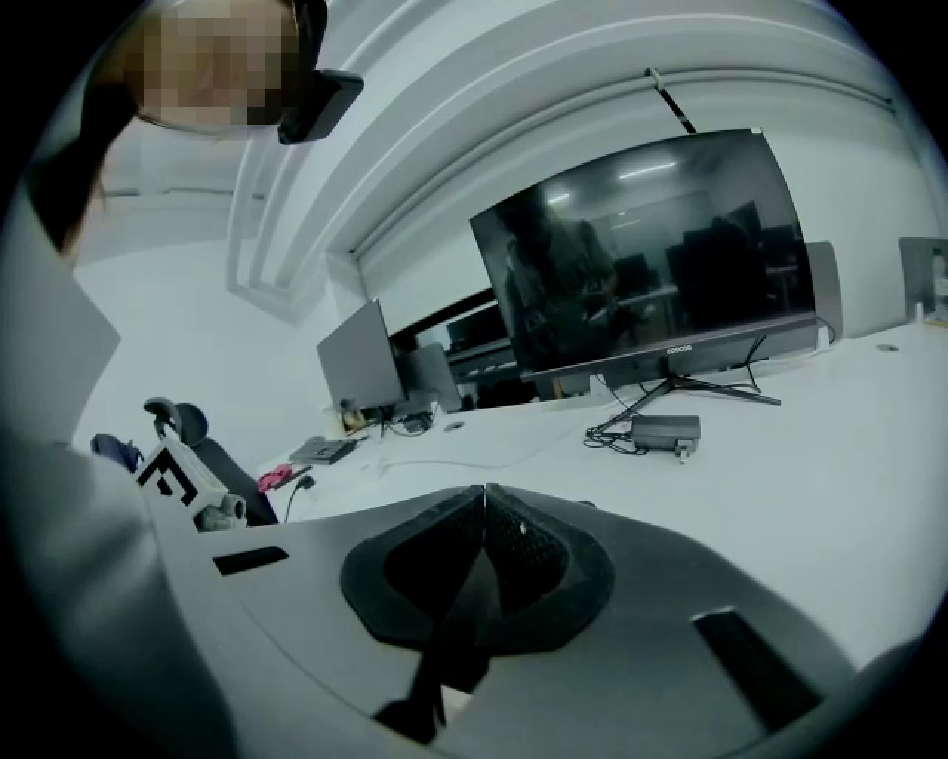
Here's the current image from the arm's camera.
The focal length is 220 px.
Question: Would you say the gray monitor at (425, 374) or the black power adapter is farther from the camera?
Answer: The gray monitor

